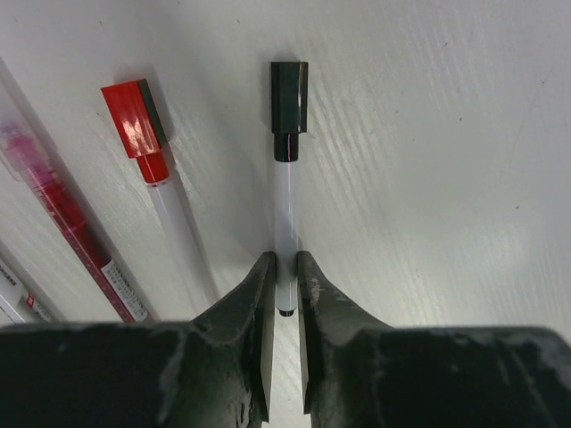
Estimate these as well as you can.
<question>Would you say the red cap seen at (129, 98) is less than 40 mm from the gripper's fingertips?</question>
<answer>No</answer>
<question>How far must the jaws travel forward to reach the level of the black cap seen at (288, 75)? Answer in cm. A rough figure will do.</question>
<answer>Around 3 cm to go.</answer>
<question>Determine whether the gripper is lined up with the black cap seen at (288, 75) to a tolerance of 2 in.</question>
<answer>No</answer>
